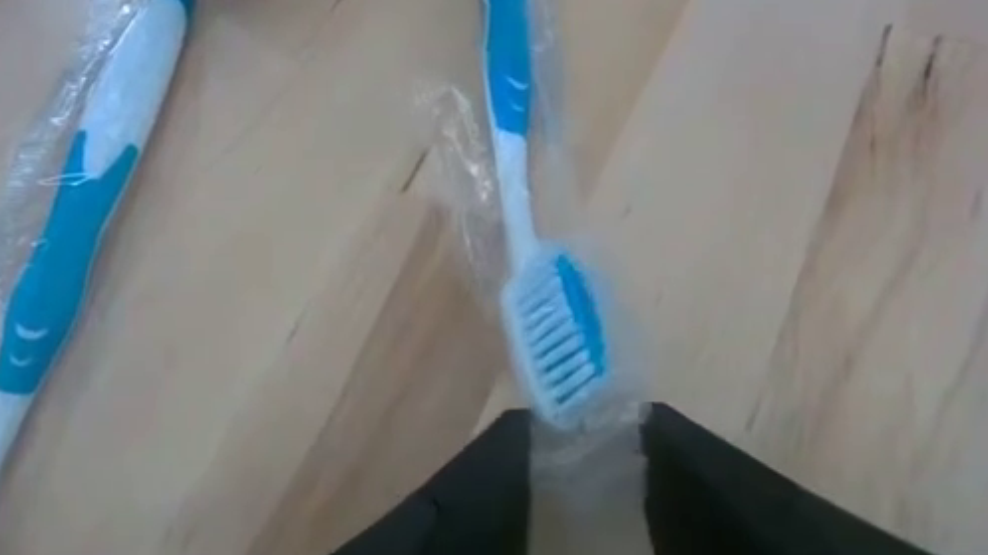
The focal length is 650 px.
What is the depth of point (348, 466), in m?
0.10
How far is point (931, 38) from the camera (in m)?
0.11
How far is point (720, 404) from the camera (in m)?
0.10
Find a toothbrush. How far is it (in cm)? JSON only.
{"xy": [126, 96], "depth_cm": 13.0}
